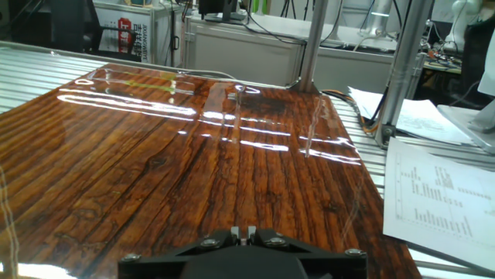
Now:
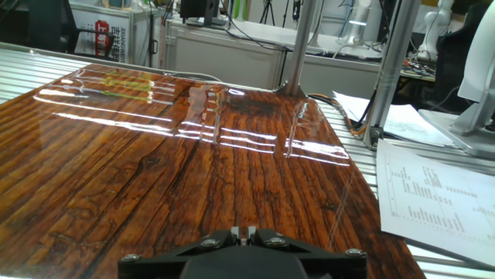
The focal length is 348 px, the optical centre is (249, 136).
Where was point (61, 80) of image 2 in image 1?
[78, 80]
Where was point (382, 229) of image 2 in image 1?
[384, 233]
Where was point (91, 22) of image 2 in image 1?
[114, 20]
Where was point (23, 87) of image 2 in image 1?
[42, 88]
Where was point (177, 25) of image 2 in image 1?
[196, 22]
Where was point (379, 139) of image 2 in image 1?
[391, 138]
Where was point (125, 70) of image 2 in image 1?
[140, 69]
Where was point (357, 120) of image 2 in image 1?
[370, 117]
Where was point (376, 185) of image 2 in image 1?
[383, 186]
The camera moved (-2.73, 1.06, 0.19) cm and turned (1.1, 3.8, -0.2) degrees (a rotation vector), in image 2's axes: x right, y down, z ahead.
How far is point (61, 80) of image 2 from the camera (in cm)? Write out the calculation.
Same point in image 1: (78, 80)
Lens distortion: small
Corrected for the turn = (78, 80) rotated by (-1.1, -3.8, 0.2) degrees = (49, 84)
Disparity in x = 49 - 61 = -12 px
Pixels from centre = 49 - 249 = -200 px
Depth = (focal length * move right - pixels from centre * move ahead) / disparity = (348 * (-2.73) - (-200) * 0.19) / (-12) = (-950.04 - (-38)) / (-12) = -912.04 / (-12) = 76.0 cm
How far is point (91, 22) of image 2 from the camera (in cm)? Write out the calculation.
Same point in image 1: (114, 20)
Lens distortion: small
Corrected for the turn = (114, 20) rotated by (-1.1, -3.8, 0.2) degrees = (88, 24)
Disparity in x = 88 - 91 = -3 px, too small to triangulate
Depth: about 299.0 cm
